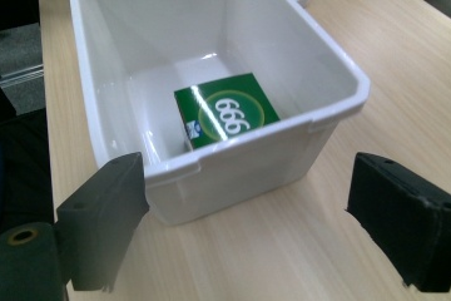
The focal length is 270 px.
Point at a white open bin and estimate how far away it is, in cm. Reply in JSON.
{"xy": [258, 161], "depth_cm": 19.6}
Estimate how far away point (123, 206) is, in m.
0.081
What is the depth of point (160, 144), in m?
0.304
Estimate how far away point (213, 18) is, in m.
0.336
